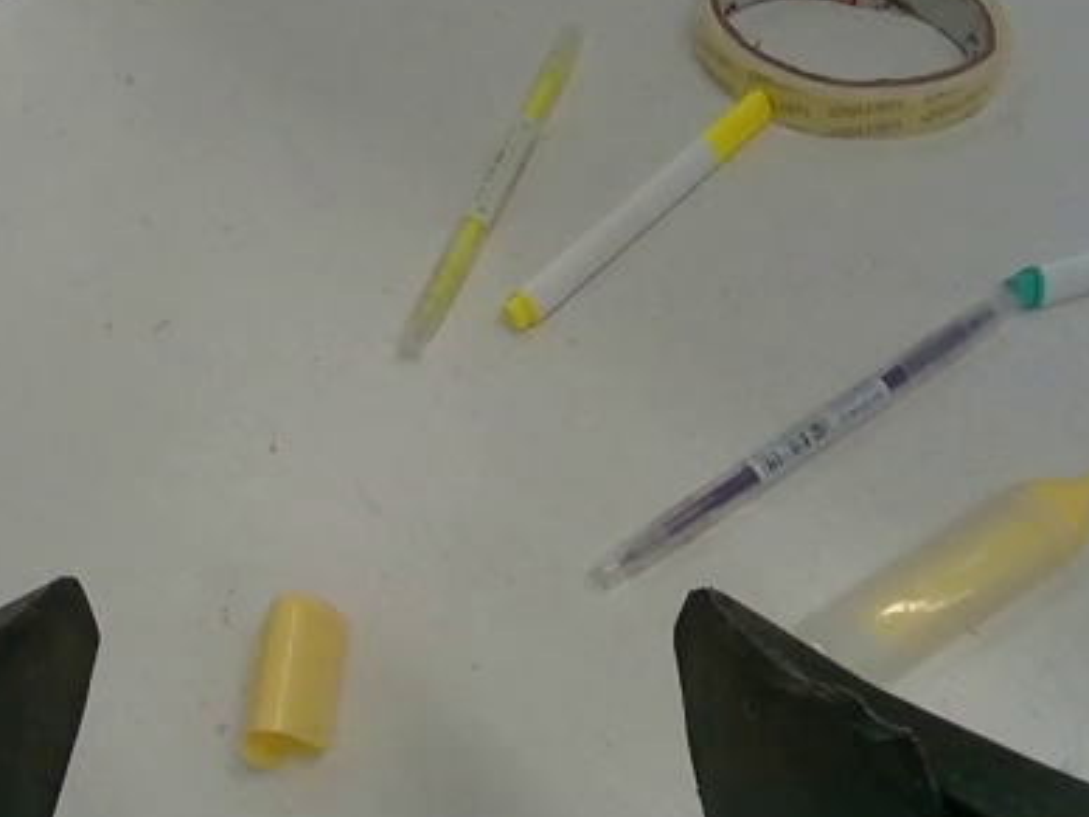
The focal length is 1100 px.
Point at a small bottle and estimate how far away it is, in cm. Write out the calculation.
Pixel: (992, 554)
Edges: (943, 529), (997, 610)
Size in the image = sqrt((997 - 943)^2 + (610 - 529)^2) = 97 px
True size: about 2.6 cm
Depth = focal length * true size / size in the image = 1100 * 2.6 / 97 = 29.5 cm
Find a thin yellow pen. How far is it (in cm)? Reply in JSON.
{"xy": [456, 265], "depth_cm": 36.2}
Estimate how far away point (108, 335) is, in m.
0.376
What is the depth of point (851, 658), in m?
0.281
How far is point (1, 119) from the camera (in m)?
0.436
